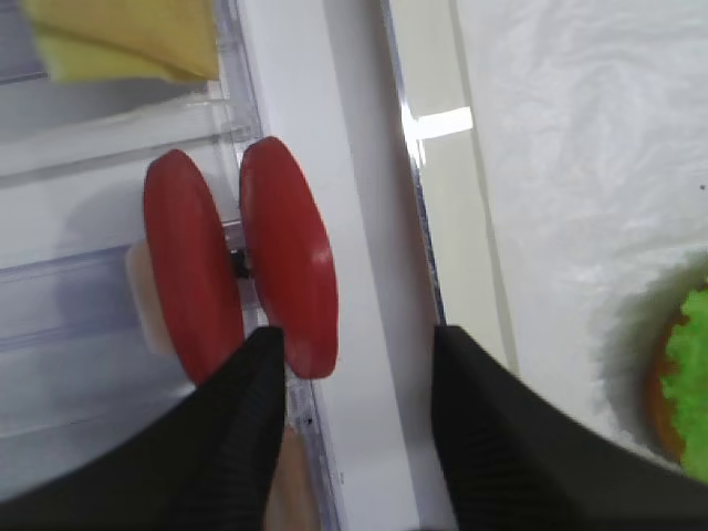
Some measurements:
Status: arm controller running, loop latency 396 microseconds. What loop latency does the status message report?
The reported loop latency is 396 microseconds.
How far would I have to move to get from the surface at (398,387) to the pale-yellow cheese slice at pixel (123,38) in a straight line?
Roughly 172 millimetres.
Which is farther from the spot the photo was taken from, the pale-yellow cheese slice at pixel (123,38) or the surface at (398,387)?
The surface at (398,387).
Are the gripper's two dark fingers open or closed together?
Open
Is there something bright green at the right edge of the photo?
Yes, there is.
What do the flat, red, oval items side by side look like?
They look like tomato slices.
